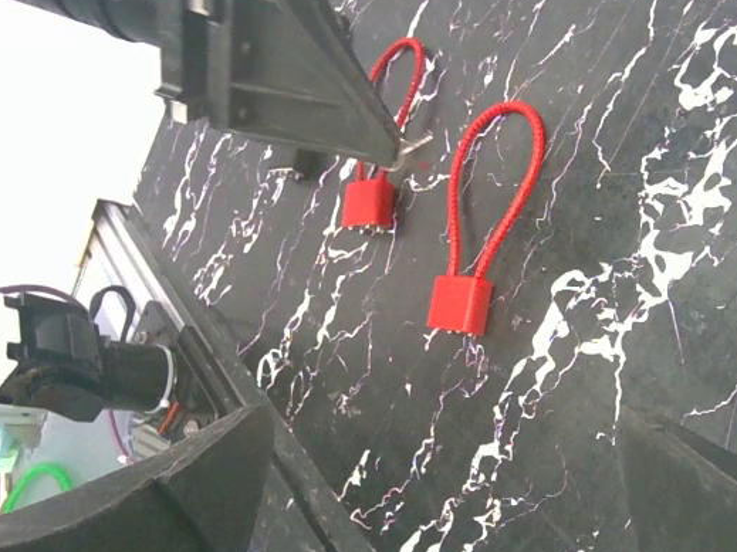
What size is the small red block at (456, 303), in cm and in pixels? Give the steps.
Physical size ≈ 3.3 cm
Endpoints: (432, 299), (487, 308)
Apparent size = √((487 - 432)² + (308 - 299)²) = 56 px
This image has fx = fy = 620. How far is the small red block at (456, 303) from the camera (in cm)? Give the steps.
Depth = focal length × physical size / apparent size = 620 × 3.3 / 56 = 36.5 cm
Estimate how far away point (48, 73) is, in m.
0.654
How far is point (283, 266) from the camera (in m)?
0.493
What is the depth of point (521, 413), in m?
0.330
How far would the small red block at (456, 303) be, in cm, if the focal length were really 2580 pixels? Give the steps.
Depth = focal length × physical size / apparent size = 2580 × 3.3 / 56 = 152.0 cm
